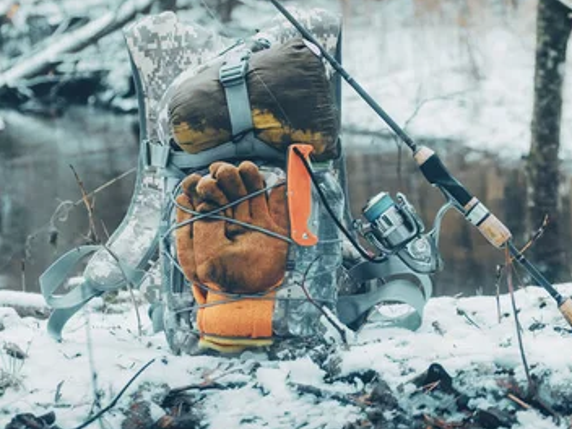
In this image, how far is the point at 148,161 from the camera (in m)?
3.27

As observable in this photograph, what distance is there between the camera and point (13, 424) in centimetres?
210

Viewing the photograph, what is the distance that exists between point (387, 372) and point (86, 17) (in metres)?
14.4

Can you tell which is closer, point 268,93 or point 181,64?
point 268,93

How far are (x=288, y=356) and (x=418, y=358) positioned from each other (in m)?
0.38

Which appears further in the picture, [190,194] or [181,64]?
[181,64]

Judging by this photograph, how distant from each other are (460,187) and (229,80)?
77 centimetres

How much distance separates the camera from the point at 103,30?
13.7 metres

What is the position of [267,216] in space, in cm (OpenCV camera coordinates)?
(-5, 1, 258)

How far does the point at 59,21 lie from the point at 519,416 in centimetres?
1539

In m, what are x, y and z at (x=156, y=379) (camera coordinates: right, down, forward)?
(-0.34, 0.43, 2.33)

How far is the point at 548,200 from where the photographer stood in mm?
5893

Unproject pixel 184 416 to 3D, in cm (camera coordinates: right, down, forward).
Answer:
(-24, 48, 211)

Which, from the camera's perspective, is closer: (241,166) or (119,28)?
(241,166)

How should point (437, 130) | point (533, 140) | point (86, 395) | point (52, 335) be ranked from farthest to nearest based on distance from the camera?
point (437, 130), point (533, 140), point (52, 335), point (86, 395)

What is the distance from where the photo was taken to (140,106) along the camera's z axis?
3303 millimetres

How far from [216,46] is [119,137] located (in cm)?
905

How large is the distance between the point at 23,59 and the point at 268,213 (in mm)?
13450

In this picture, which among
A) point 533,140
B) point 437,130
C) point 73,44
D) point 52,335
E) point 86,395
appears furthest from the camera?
point 73,44

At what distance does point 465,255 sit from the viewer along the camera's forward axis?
727 cm

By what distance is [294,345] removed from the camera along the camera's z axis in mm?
2579

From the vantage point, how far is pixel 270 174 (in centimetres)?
262

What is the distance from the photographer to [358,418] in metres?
2.10
